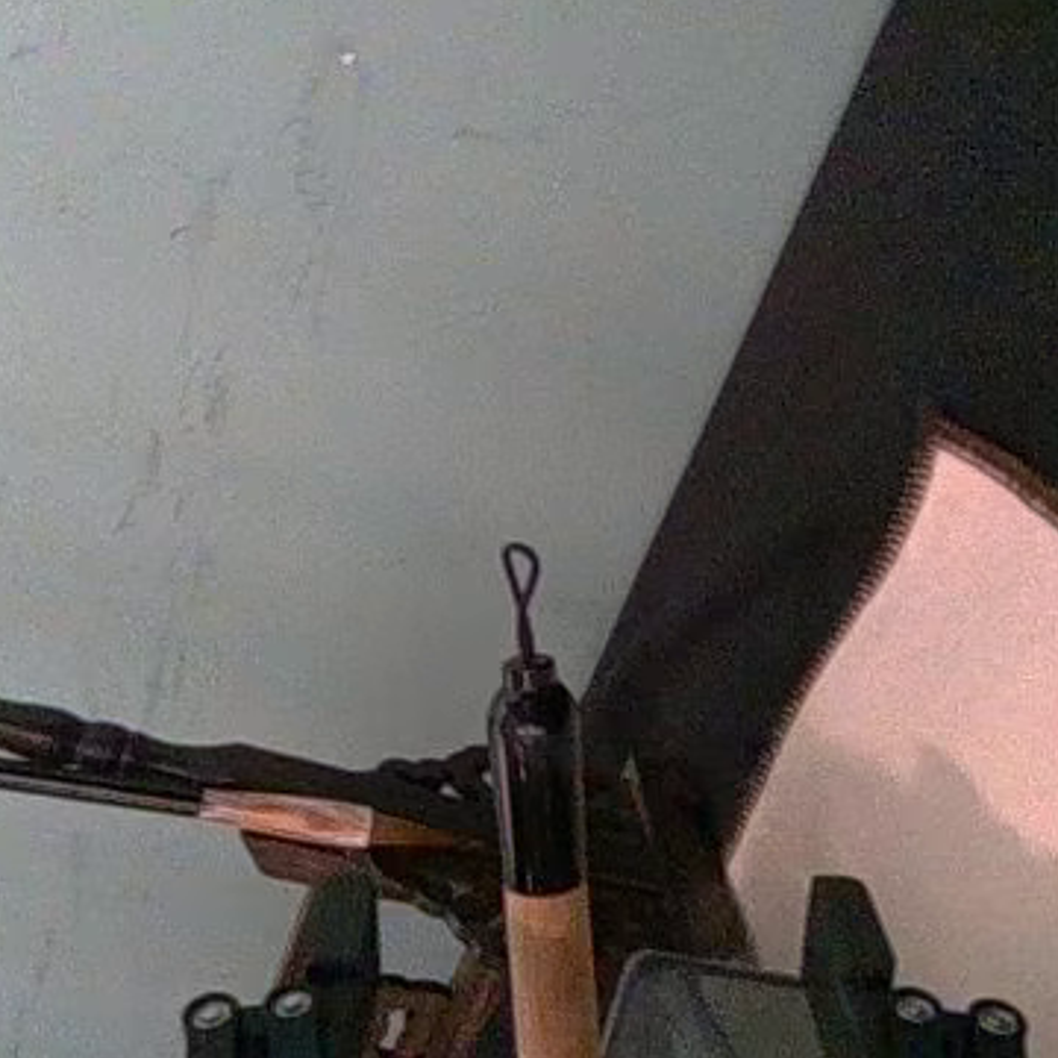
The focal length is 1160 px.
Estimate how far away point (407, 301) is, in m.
0.39
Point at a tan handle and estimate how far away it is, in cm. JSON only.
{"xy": [551, 927], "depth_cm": 17.6}
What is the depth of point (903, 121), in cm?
32.6
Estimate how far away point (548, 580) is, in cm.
44.4
